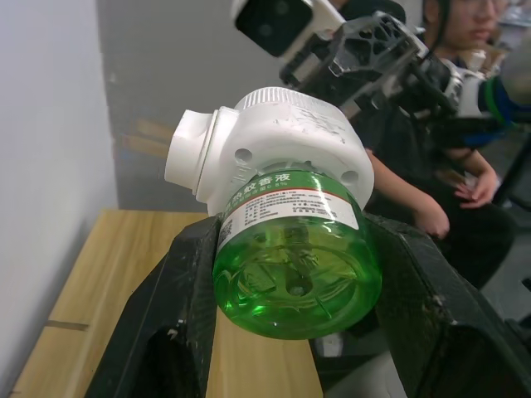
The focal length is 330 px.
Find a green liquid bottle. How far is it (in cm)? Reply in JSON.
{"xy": [289, 249], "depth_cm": 7.4}
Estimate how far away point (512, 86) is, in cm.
26.1
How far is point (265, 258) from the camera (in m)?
0.08
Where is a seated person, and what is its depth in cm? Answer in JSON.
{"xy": [465, 33], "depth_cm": 90.2}
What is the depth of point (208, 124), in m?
0.11
